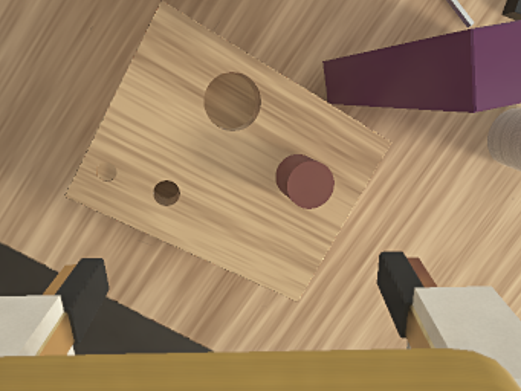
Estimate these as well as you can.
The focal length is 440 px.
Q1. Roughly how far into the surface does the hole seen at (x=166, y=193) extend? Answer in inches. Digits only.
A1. 1

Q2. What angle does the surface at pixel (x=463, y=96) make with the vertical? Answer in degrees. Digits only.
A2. 0

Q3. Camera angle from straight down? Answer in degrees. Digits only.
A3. 17

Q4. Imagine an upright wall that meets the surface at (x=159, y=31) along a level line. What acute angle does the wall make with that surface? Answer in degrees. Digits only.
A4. 90

